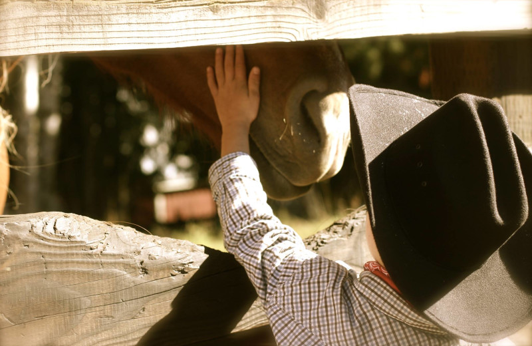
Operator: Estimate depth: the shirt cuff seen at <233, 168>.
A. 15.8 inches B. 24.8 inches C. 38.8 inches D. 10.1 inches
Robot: C
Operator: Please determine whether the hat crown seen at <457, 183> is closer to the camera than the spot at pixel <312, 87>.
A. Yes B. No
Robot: A
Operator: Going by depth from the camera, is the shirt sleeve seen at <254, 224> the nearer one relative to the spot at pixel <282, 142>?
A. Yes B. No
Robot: A
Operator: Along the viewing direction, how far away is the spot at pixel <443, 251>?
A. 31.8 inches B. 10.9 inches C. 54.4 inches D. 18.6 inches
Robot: A
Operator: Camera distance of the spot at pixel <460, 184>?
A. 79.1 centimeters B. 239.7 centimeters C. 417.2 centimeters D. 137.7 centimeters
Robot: A
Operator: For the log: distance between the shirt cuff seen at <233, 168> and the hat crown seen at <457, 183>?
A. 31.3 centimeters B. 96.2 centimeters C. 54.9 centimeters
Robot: A
